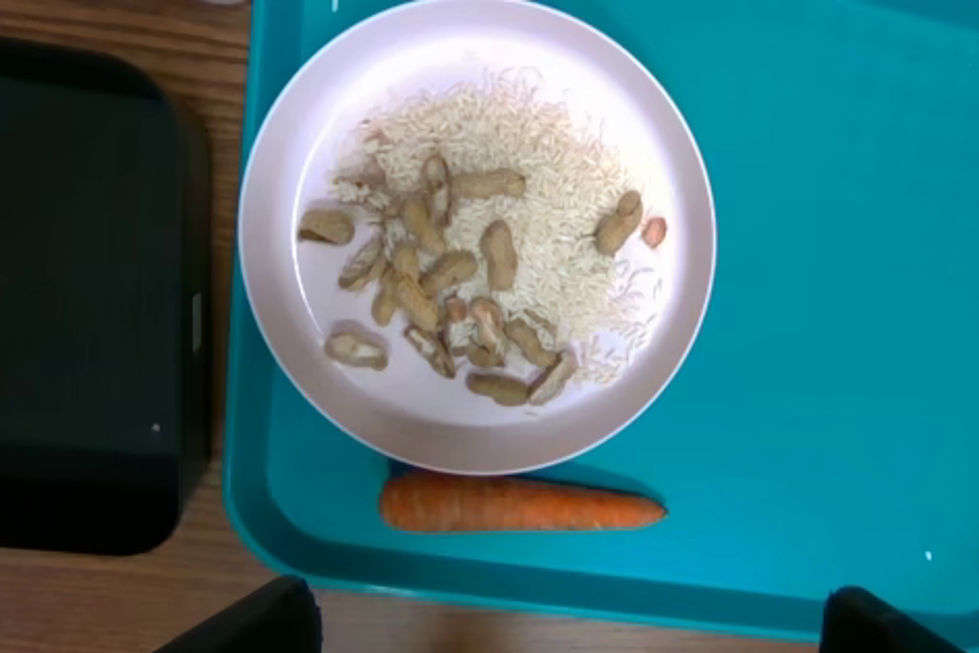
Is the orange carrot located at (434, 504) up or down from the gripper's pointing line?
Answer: Down.
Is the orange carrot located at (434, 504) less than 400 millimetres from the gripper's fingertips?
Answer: Yes.
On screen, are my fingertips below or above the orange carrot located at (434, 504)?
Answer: Below.
